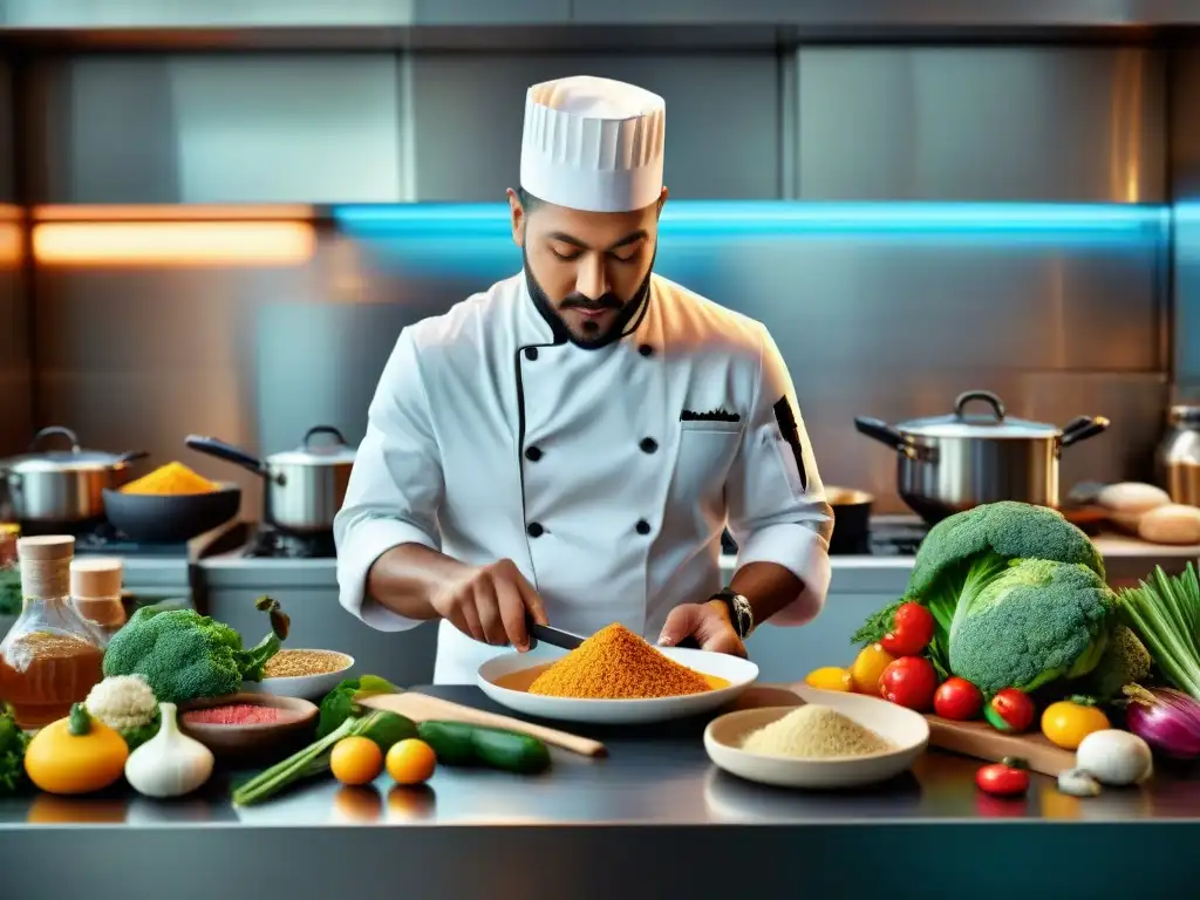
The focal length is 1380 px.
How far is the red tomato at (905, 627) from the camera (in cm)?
165.0
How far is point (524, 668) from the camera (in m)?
1.545
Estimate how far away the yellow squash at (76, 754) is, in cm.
134.1
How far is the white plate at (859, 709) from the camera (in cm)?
136.2
